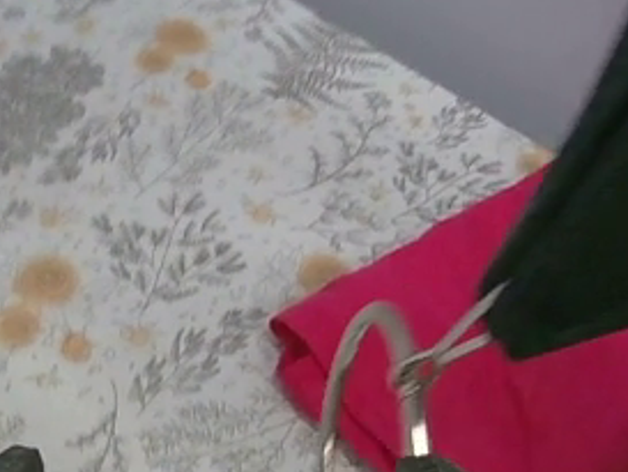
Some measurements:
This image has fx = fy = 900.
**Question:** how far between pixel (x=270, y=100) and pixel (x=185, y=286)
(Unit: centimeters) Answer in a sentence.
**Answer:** A string stretched from pixel (x=270, y=100) to pixel (x=185, y=286) would measure 20.6 centimeters.

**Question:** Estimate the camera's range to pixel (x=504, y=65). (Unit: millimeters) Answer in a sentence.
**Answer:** The camera sees pixel (x=504, y=65) at a depth of 789 millimeters.

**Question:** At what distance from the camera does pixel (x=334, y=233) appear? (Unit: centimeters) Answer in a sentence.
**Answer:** Along the camera's viewing axis, pixel (x=334, y=233) is 63.0 centimeters out.

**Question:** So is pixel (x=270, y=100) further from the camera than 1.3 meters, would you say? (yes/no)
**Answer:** No.

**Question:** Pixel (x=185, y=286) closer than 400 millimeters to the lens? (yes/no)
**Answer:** No.

